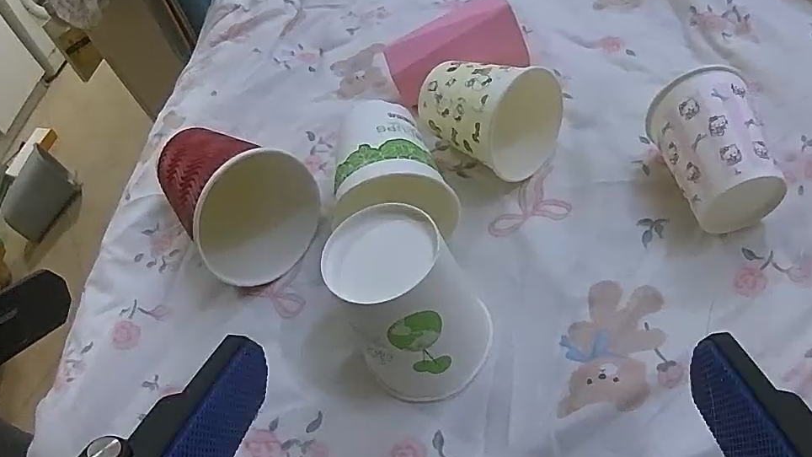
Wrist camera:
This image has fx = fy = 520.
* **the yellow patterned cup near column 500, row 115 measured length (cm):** 8.9
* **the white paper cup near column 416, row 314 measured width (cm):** 5.2
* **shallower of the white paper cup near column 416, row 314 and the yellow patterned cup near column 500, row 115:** white paper cup
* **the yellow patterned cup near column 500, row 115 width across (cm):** 5.9
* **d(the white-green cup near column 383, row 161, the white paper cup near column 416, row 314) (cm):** 9.2
